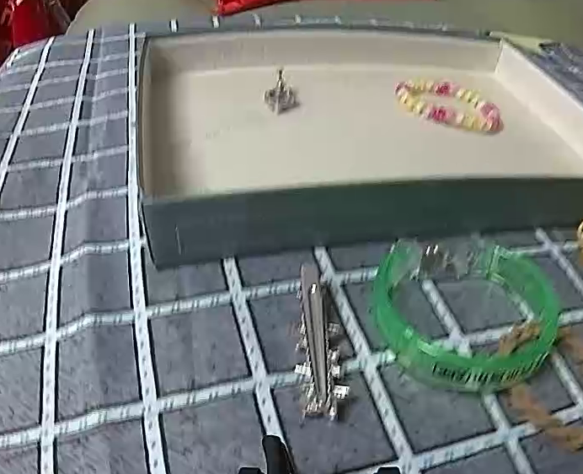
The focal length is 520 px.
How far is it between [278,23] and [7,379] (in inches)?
16.41

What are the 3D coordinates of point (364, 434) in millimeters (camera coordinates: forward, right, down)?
(160, 24, 64)

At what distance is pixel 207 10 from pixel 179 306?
76.0cm

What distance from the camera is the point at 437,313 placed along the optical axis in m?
0.20

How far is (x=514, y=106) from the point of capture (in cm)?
36.7

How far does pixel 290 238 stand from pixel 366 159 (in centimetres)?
8.5

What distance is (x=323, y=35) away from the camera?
0.37 meters

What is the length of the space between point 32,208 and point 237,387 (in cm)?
15.4

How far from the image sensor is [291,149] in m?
0.28

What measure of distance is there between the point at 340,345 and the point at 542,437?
82mm

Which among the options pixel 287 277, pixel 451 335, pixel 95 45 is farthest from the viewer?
pixel 95 45

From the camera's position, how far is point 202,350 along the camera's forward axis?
0.601 ft

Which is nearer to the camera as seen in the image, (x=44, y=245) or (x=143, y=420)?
(x=143, y=420)

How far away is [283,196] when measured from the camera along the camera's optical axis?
202 millimetres

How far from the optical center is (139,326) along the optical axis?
19.1cm

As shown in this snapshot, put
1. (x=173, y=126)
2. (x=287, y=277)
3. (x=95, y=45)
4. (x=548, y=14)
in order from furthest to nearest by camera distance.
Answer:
(x=548, y=14), (x=95, y=45), (x=173, y=126), (x=287, y=277)

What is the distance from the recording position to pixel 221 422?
161mm

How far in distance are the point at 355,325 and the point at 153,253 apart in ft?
0.28

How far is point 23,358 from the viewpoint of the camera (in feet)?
0.59

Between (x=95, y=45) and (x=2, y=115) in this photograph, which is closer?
(x=2, y=115)

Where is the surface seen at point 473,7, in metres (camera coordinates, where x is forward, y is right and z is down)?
(0.924, 0.346, -0.475)

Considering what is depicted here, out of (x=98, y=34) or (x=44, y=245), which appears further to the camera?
(x=98, y=34)

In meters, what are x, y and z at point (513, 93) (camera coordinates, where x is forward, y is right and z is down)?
(0.391, 0.177, -0.126)
